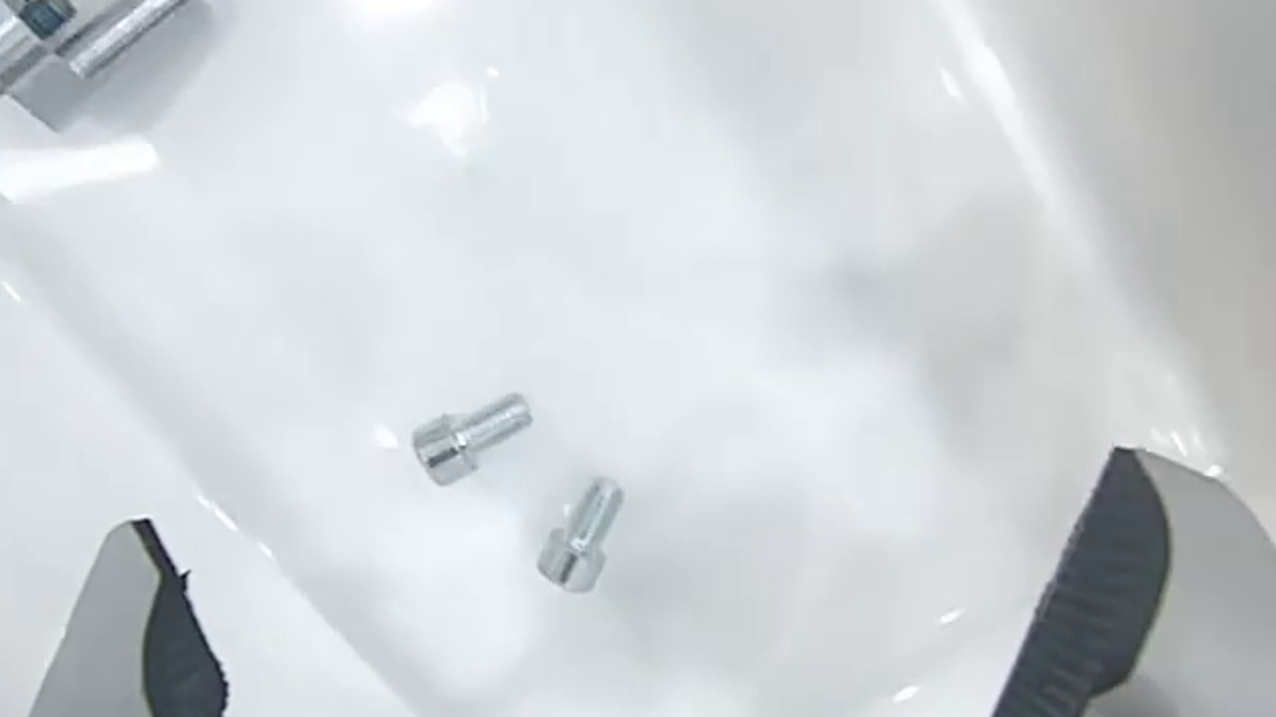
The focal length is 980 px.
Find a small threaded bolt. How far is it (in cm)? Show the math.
Pixel: (444, 446)
Edge pixels: (422, 462), (529, 408)
Span in pixels = √((529 − 422)² + (462 − 408)²) = 120 px
Physical span ≈ 2.5 cm
Depth = focal length × physical span / span in pixels = 980 × 2.5 / 120 = 20.4 cm
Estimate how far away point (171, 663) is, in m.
0.100
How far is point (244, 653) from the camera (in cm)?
22.0
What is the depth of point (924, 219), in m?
0.179
